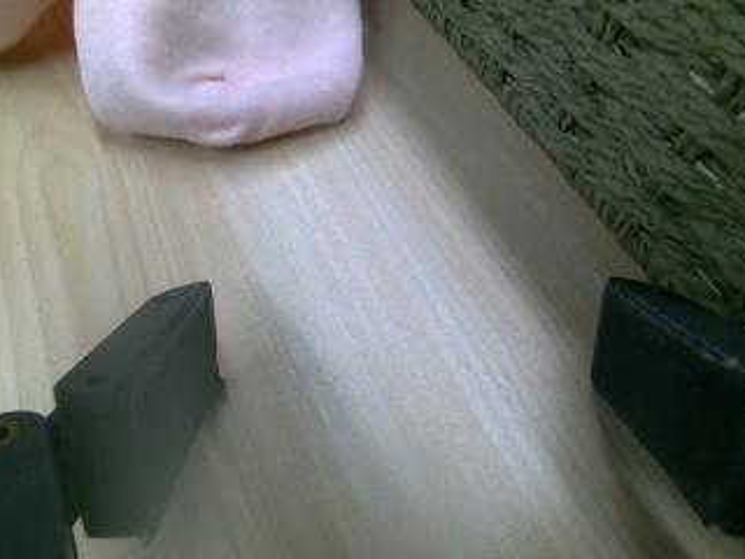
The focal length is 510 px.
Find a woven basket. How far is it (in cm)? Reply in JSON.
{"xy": [680, 98], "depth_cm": 8.7}
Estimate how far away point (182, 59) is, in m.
0.126
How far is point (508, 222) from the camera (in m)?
0.121
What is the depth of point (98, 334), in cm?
11.2
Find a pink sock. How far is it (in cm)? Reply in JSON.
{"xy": [215, 73], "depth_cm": 13.1}
